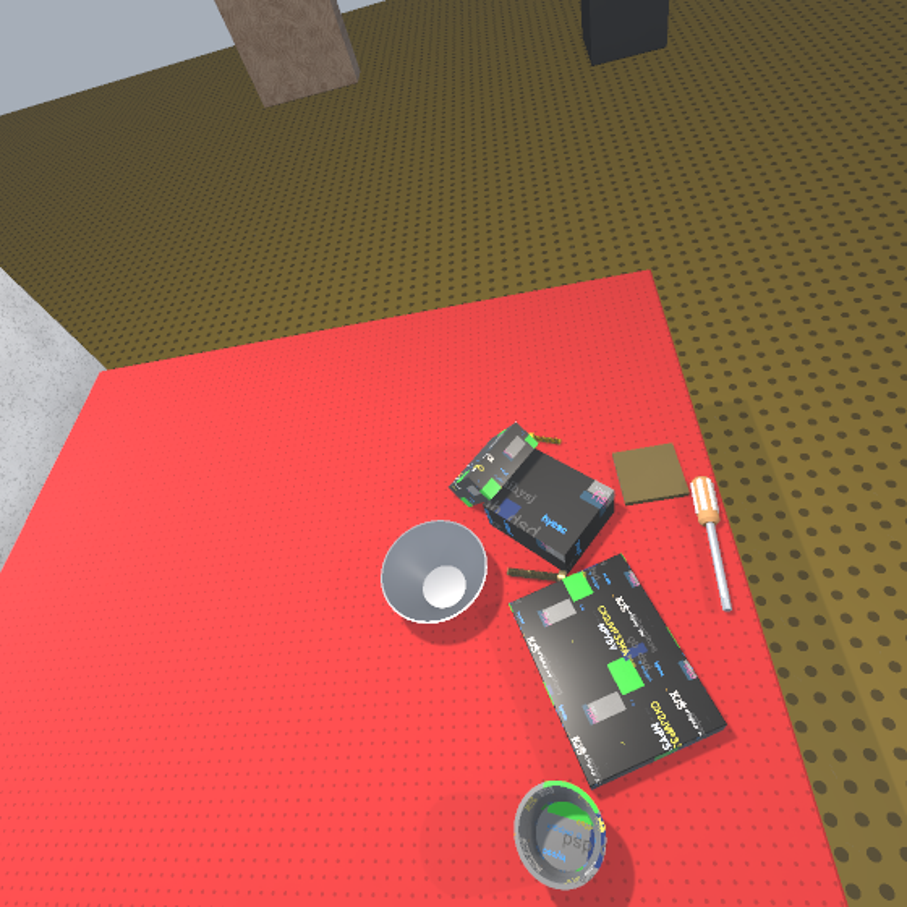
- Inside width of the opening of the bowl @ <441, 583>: 9.1 centimeters
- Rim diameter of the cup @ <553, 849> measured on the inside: 5.0 centimeters
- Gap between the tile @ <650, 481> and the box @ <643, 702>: 5.8 centimeters
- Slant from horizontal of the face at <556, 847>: 0 degrees
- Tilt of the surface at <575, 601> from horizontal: 0 degrees
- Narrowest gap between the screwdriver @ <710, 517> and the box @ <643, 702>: 4.8 centimeters
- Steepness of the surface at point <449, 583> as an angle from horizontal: 0 degrees
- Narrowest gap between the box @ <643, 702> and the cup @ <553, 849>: 0.8 centimeters
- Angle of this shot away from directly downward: 38 degrees
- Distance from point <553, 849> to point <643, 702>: 11.6 centimeters
